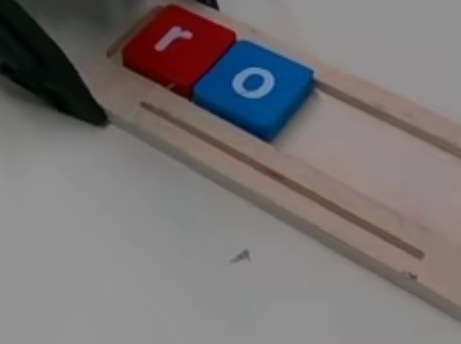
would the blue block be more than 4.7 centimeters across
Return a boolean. False
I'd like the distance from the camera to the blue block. About 26 centimeters.
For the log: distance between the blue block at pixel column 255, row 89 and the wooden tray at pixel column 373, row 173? About 5 centimeters.
